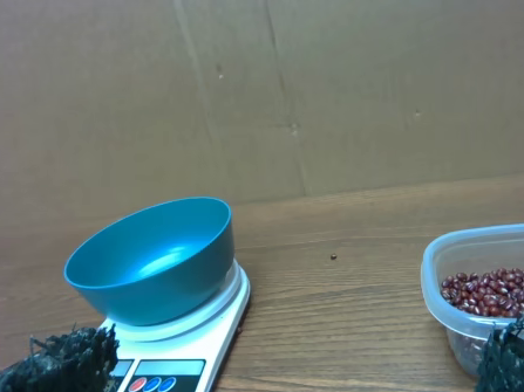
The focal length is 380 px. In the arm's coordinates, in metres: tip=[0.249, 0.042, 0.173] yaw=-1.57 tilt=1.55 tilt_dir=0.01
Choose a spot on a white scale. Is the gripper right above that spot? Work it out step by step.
White scale: pixel (168, 373)
Spot straight below the gripper: below the image
Offset right in the image ~ -0.151 m
Offset up in the image ~ 0.157 m
Image right, in the arm's axes = (cos(yaw), sin(yaw)) = (cos(-1.57), sin(-1.57)) = (0.001, -1.000)
Image up, in the arm's axes = (-sin(yaw), cos(yaw)) = (1.000, 0.001)
Move = offset right * image right + offset up * image up = -0.151 * (0.001, -1.000) + 0.157 * (1.000, 0.001) = (0.157, 0.151) m
Goal = tip + move = (0.249, 0.042) + (0.157, 0.151) = (0.406, 0.193) m
Length of the move = sqrt(0.157**2 + 0.151**2) = 0.218 m
Lined up (within 0.02 m)? 0.218 >= 0.02, so no
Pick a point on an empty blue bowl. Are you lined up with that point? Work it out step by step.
Empty blue bowl: pixel (154, 260)
Spot straight below the gripper: below the image
Offset right in the image ~ -0.209 m
Offset up in the image ~ 0.305 m
Image right, in the arm's axes = (cos(yaw), sin(yaw)) = (cos(-1.57), sin(-1.57)) = (0.001, -1.000)
Image up, in the arm's axes = (-sin(yaw), cos(yaw)) = (1.000, 0.001)
Move = offset right * image right + offset up * image up = -0.209 * (0.001, -1.000) + 0.305 * (1.000, 0.001) = (0.305, 0.209) m
Goal = tip + move = (0.249, 0.042) + (0.305, 0.209) = (0.554, 0.251) m
Length of the move = sqrt(0.305**2 + 0.209**2) = 0.370 m
Lined up (within 0.02 m)? 0.370 >= 0.02, so no
